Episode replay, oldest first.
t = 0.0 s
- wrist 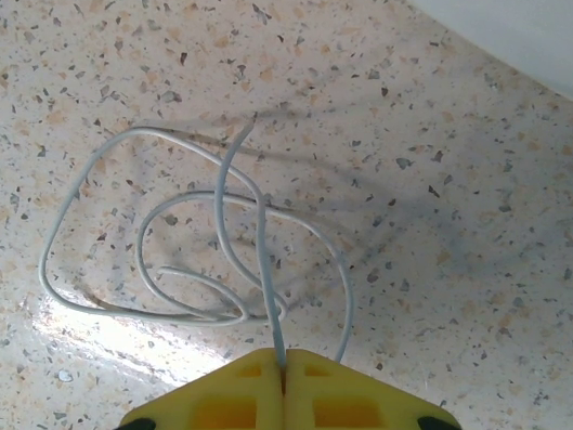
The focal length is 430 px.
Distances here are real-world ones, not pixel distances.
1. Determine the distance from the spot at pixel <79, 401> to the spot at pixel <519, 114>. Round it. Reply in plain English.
Around 0.16 m, point to point.
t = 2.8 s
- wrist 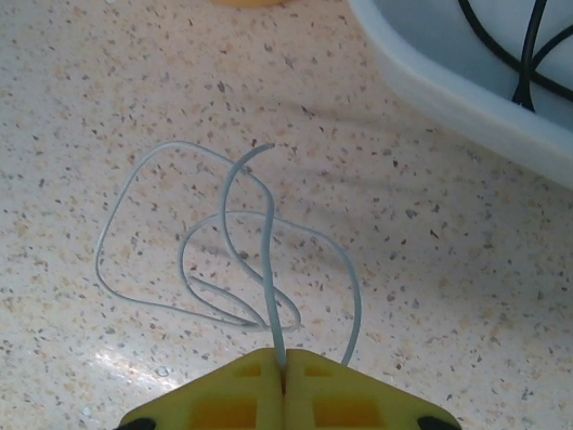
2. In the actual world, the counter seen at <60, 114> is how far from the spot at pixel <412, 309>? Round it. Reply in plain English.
My estimate is 0.18 m.
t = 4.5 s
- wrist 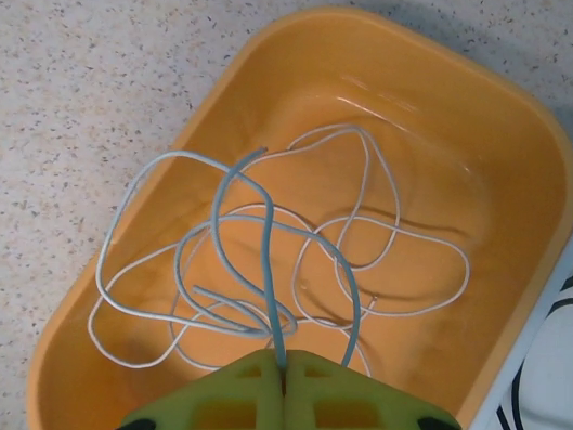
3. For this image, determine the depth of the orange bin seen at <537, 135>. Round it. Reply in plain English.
It's about 0.19 m away.
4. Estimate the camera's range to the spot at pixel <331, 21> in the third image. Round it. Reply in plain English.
Roughly 0.20 m from the viewpoint.
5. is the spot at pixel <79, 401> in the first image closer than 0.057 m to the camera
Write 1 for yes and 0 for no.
0
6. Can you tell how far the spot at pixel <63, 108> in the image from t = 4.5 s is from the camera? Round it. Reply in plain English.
About 0.27 m.
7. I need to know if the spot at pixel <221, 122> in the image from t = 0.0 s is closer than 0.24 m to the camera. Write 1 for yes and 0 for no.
1
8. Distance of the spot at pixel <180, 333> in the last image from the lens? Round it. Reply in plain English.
About 0.23 m.
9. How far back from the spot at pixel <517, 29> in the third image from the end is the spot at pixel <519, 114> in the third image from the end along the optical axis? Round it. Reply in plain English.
Depth difference is 0.03 m.
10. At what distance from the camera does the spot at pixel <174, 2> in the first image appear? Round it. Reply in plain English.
It's 0.12 m away.
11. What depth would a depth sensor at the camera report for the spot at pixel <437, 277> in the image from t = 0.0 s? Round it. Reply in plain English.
About 0.12 m.
